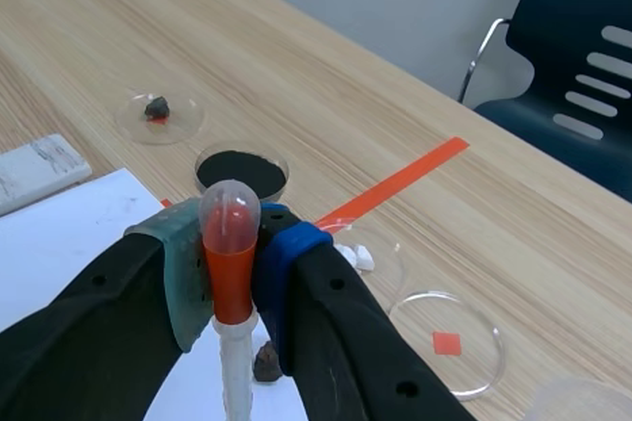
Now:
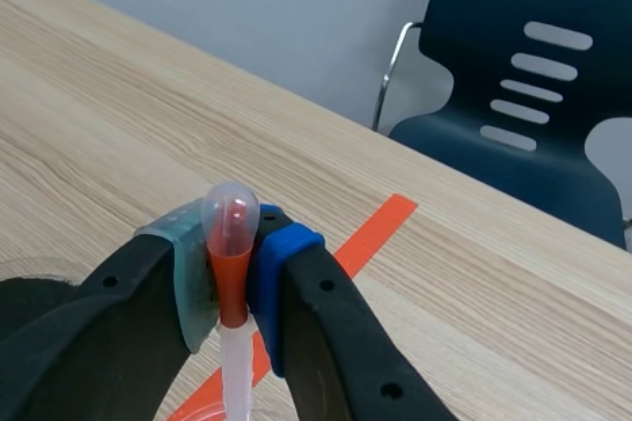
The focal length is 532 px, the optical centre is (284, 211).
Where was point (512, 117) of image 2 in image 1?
[583, 108]
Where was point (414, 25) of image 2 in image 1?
[504, 21]
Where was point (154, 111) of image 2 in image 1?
[304, 69]
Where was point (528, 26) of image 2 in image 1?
[606, 29]
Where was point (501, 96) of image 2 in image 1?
[575, 89]
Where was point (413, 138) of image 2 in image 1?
[493, 116]
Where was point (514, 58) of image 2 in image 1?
[590, 57]
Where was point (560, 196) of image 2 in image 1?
[616, 180]
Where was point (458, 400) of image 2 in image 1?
[469, 242]
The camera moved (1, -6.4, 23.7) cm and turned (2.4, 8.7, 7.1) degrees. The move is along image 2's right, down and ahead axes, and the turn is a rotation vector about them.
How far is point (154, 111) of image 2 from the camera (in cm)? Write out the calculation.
Match in image 1: (304, 69)
Lens distortion: small
Without the rotation = (304, 69) rotated by (-2.4, -8.7, -7.1) degrees = (207, 95)
Parallax in x = 207 - 154 = 53 px
Pixels from centre = 207 - 284 = -77 px
Depth = (focal length * move right - pixels from centre * move ahead) / parallax = (532 * 1 - (-77) * 23.7) / 53 = (532 - (-1824.9)) / 53 = 2356.9 / 53 = 44.5 cm
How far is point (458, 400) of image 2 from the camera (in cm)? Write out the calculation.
Match in image 1: (469, 242)
Lens distortion: small
Without the rotation = (469, 242) rotated by (-2.4, -8.7, -7.1) degrees = (386, 245)
Parallax in y = 245 - 400 = -155 px
Pixels from centre = 245 - 211 = 34 px
Depth = (focal length * move down - pixels from centre * move ahead) / parallax = (532 * (-6.4) - 34 * 23.7) / (-155) = (-3404.8 - 805.8) / (-155) = -4210.6 / (-155) = 27.2 cm
